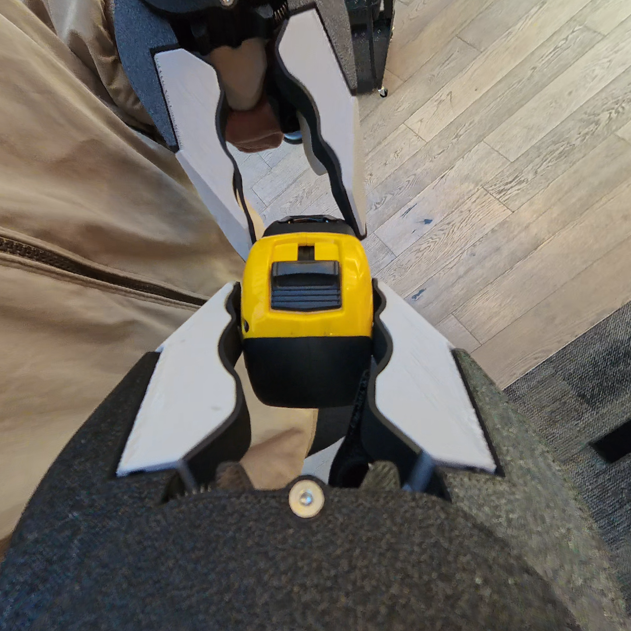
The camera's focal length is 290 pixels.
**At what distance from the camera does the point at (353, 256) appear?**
10.1cm

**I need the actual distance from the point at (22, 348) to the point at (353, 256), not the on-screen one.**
16.5cm

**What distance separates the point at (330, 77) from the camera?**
13.2cm

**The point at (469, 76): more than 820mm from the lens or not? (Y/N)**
Y

